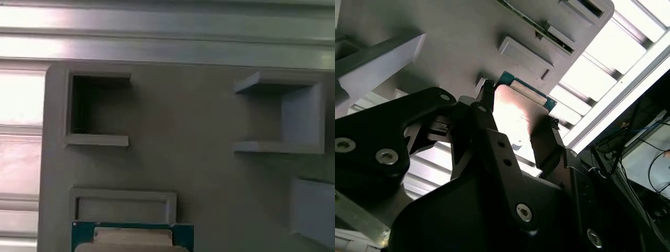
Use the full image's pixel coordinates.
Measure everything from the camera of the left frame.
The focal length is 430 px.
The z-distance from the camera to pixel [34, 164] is 24.1 cm.
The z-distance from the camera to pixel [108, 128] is 24.1 cm.
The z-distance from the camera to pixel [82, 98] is 23.4 cm.
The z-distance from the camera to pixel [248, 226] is 24.9 cm.
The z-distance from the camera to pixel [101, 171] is 23.9 cm.
